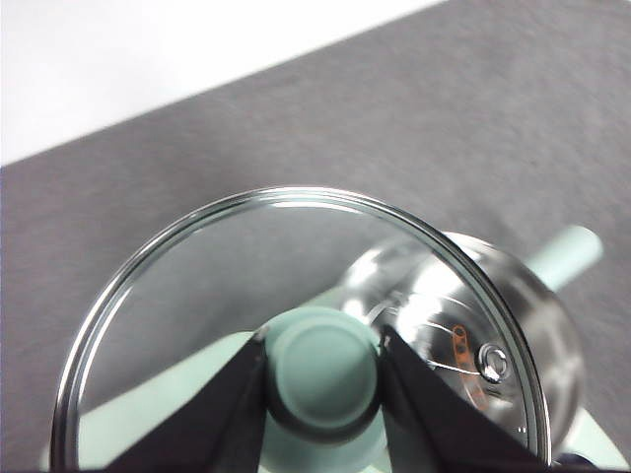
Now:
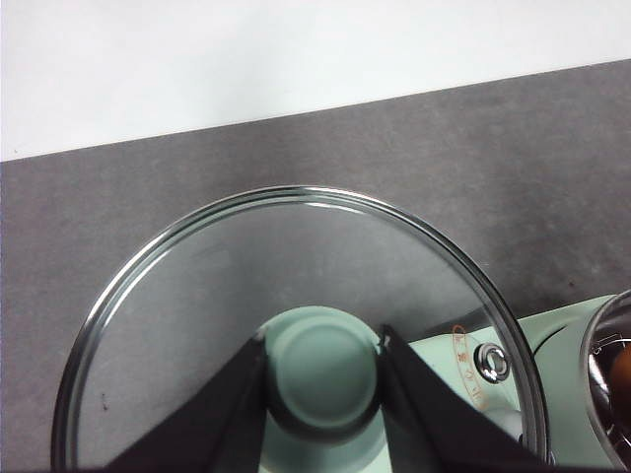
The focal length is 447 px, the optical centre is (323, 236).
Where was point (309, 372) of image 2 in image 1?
moved
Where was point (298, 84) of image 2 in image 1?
[63, 106]
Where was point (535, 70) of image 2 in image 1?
[329, 42]
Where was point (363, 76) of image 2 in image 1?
[138, 83]
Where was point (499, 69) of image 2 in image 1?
[290, 49]
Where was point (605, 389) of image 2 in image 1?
hidden
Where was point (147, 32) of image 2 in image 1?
out of view
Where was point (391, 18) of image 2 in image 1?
[135, 18]
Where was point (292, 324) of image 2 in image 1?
moved
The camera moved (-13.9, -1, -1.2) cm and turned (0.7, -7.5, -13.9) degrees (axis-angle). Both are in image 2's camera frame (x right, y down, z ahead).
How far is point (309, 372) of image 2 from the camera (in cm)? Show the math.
Same point in image 1: it moved, so can't triangulate
Estimated depth ≈ 10.3 cm
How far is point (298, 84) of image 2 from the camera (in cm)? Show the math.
Same point in image 1: (63, 106)
Lens distortion: small
Without the rotation = (63, 106) rotated by (-0.7, 7.5, 13.9) degrees = (171, 71)
Parallax in x = 171 - 298 = -127 px
Pixels from centre = 171 - 323 = -152 px
Depth = (focal length · move right - pixels from centre · move ahead) / parallax = (447 · (-13.9) - (-152) · (-1.2)) / (-127) = (-6213.3 - 182.4) / (-127) = -6395.7 / (-127) = 50.4 cm
